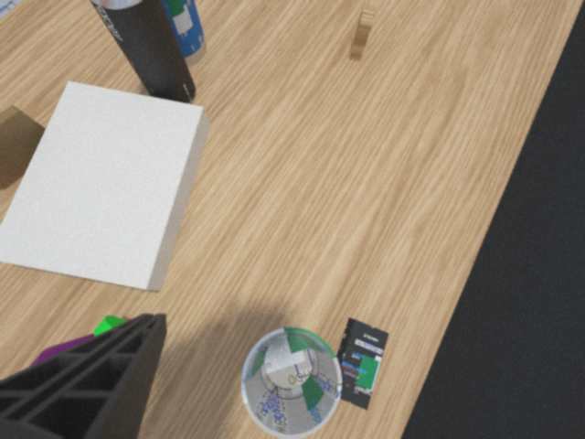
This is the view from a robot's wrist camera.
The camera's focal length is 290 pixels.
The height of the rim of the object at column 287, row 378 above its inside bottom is 7 centimeters.
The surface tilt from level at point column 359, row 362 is 0 degrees.
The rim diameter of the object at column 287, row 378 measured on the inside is 7 centimeters.
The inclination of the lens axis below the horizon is 75 degrees.
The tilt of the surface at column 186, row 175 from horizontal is 89 degrees.
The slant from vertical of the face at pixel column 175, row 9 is 0 degrees.
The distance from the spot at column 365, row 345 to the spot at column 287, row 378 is 8 centimeters.
